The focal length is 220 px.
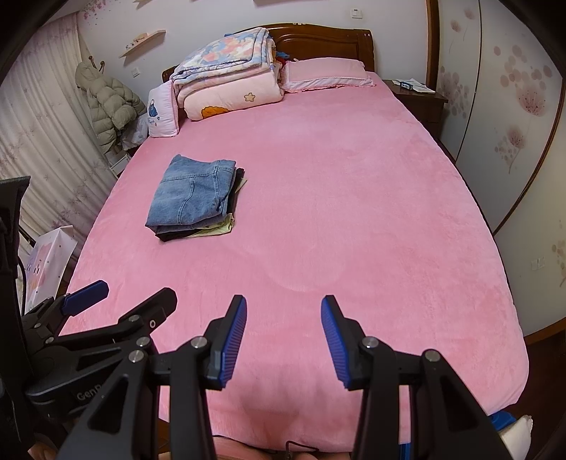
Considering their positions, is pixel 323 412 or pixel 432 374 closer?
pixel 432 374

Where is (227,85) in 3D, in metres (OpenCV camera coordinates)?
(-0.327, -0.864, 1.064)

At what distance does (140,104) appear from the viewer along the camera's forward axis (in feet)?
4.831

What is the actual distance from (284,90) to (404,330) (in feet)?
4.865

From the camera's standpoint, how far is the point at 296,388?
0.337 metres

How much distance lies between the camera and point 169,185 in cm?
65.5

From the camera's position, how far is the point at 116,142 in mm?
1432

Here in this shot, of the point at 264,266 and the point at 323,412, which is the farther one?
the point at 264,266

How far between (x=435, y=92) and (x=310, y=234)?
170.6cm

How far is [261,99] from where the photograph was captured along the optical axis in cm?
113.5

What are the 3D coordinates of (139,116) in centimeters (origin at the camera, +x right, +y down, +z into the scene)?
(-135.1, -110.2, 152.3)

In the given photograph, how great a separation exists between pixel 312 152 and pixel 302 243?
411 millimetres

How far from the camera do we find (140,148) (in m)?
1.242

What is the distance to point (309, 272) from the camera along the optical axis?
1.636 feet

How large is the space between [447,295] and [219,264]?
0.583 m

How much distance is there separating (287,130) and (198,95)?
691 mm

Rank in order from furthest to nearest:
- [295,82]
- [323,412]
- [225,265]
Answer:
[295,82] > [225,265] > [323,412]

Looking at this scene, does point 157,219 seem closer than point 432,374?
No

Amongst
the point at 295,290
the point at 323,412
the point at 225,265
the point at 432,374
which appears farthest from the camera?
the point at 225,265

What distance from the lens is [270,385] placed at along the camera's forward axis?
34.7cm

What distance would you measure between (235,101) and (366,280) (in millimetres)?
1215

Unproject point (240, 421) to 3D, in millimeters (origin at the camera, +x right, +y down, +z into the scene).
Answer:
(-85, 374, 300)

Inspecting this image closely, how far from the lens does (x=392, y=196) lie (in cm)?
59.7
